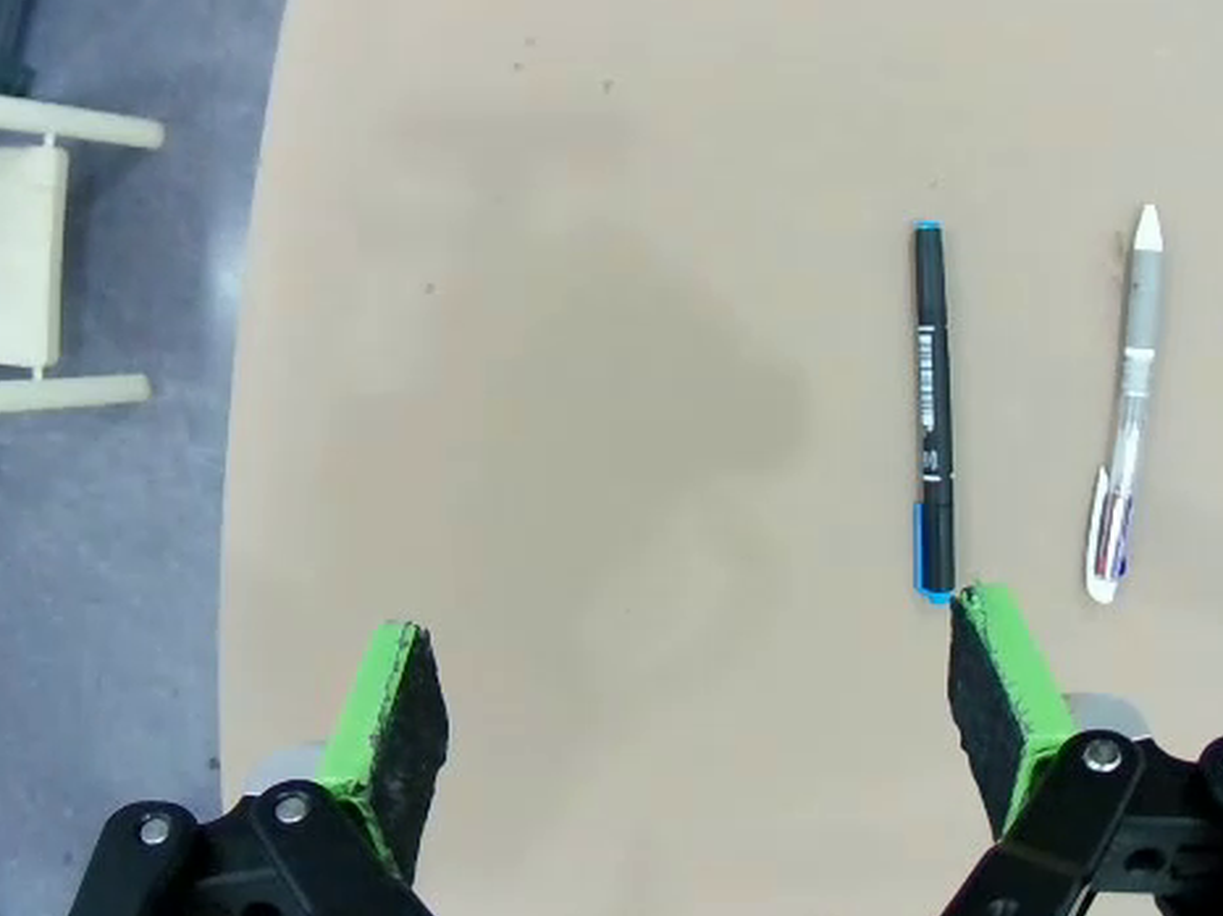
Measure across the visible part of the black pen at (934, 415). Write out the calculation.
Actual span ≈ 13.2 cm
Edges: (933, 224), (936, 602)
Apparent span = sqrt((936 - 933)^2 + (602 - 224)^2) = 378 px
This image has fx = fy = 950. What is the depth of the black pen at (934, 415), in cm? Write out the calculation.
Depth = focal length * actual span / apparent span = 950 * 13.2 / 378 = 33.2 cm
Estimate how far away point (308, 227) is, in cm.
33.7
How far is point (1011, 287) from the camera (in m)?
0.32
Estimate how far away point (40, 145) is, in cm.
119.3
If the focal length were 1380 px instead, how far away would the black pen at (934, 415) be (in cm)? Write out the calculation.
Depth = focal length * actual span / apparent span = 1380 * 13.2 / 378 = 48.2 cm
